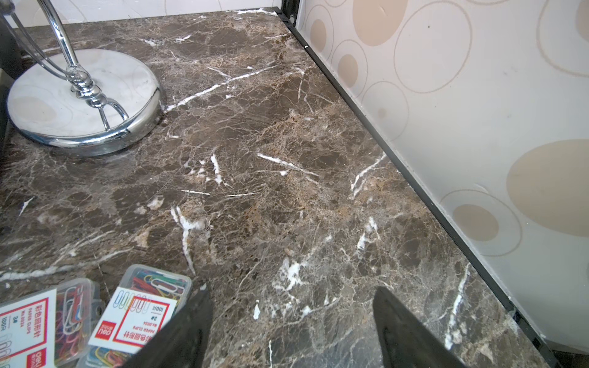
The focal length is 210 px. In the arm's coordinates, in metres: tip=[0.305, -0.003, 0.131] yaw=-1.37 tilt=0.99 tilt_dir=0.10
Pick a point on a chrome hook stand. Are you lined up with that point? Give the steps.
Chrome hook stand: pixel (82, 99)
Spot straight below the gripper: (274, 304)
Gap right in the image ≈ -0.229 m
Gap up in the image ≈ 0.184 m
Image right, in the arm's axes = (cos(yaw), sin(yaw)) = (cos(-1.37), sin(-1.37)) = (0.199, -0.980)
Image up, in the arm's axes = (-sin(yaw), cos(yaw)) = (0.980, 0.199)
Move = gap right × image right + gap up × image up = -0.229 × (0.199, -0.980) + 0.184 × (0.980, 0.199) = (0.135, 0.261) m
Target = tip + move = (0.305, -0.003) + (0.135, 0.261) = (0.440, 0.258) m
Length of the move = √(0.135² + 0.261²) = 0.294 m
Lined up (within 0.02 m)? 0.294 ≥ 0.02, so no
